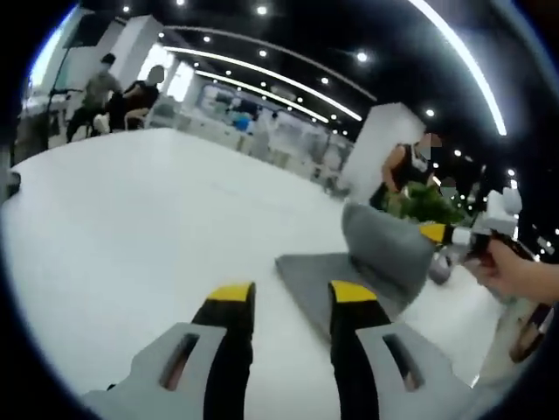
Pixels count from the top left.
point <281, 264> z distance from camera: 26 centimeters
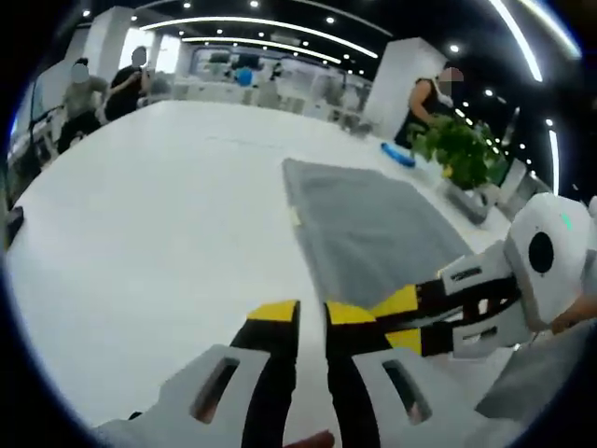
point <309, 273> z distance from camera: 19 centimeters
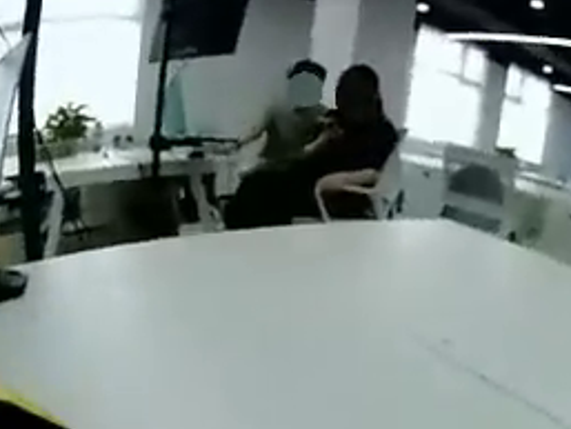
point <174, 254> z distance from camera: 71 centimeters
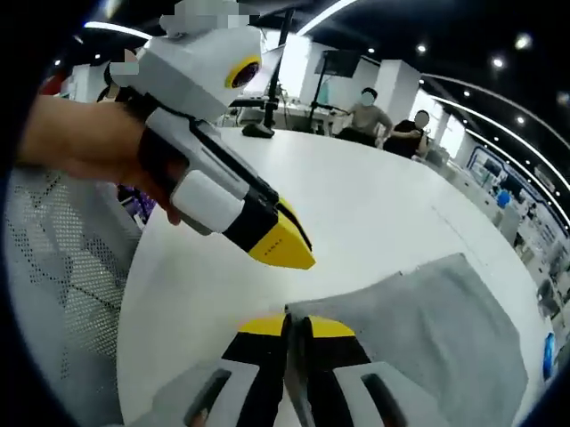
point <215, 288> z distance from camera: 14 centimeters
